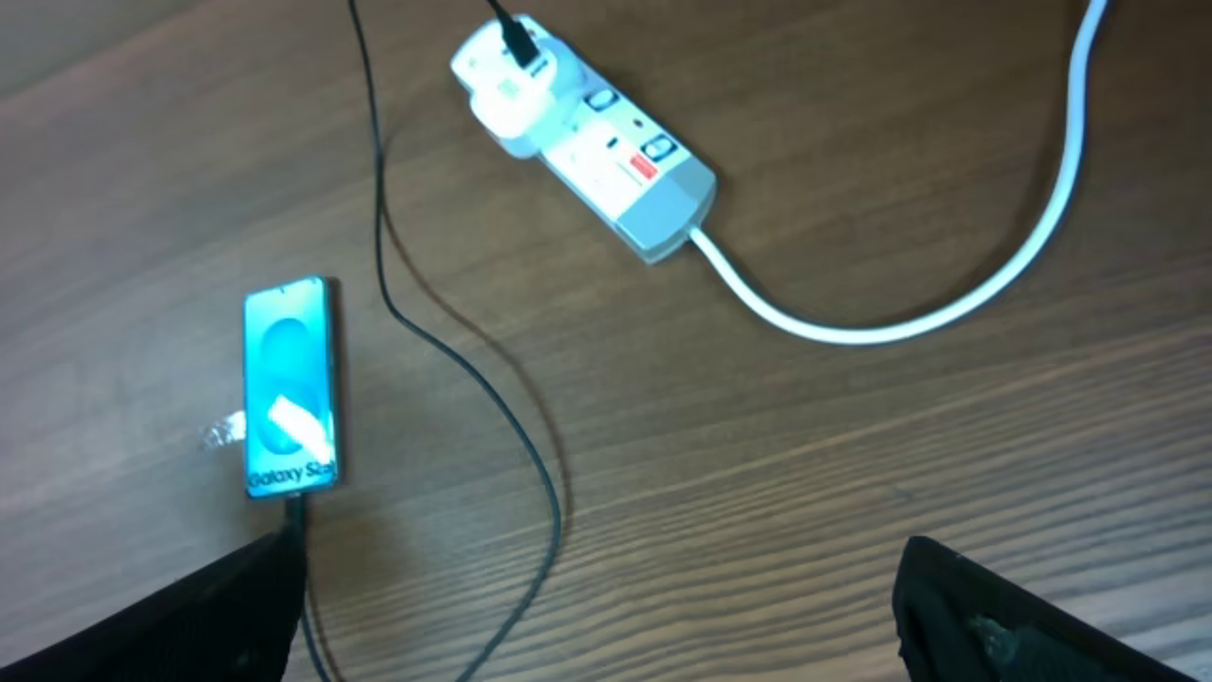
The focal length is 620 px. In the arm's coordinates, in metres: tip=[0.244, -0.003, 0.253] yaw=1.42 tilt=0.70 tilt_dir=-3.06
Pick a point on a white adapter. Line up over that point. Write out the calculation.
White adapter: at (550, 107)
Spot straight below the gripper: (692, 514)
Gap right in the image ~ -0.074 m
Gap up in the image ~ 0.237 m
Image right, in the arm's axes = (cos(yaw), sin(yaw)) = (cos(1.42), sin(1.42)) = (0.150, 0.989)
Image up, in the arm's axes = (-sin(yaw), cos(yaw)) = (-0.989, 0.150)
Move = gap right * image right + gap up * image up = -0.074 * (0.150, 0.989) + 0.237 * (-0.989, 0.150) = (-0.245, -0.038) m
New position = tip + move = (0.244, -0.003) + (-0.245, -0.038) = (-0.001, -0.041) m
Distance to move = sqrt((-0.245)**2 + (-0.038)**2) = 0.248 m
Lined up already (within 0.02 m)? 0.248 >= 0.02, so no
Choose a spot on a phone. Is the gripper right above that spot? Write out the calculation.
Phone: at (292, 444)
Spot straight below the gripper: (692, 514)
Gap right in the image ~ -0.258 m
Gap up in the image ~ 0.041 m
Image right, in the arm's axes = (cos(yaw), sin(yaw)) = (cos(1.42), sin(1.42)) = (0.150, 0.989)
Image up, in the arm's axes = (-sin(yaw), cos(yaw)) = (-0.989, 0.150)
Move = gap right * image right + gap up * image up = -0.258 * (0.150, 0.989) + 0.041 * (-0.989, 0.150) = (-0.079, -0.249) m
New position = tip + move = (0.244, -0.003) + (-0.079, -0.249) = (0.165, -0.252) m
Distance to move = sqrt((-0.079)**2 + (-0.249)**2) = 0.261 m
Lined up (within 0.02 m)? 0.261 >= 0.02, so no
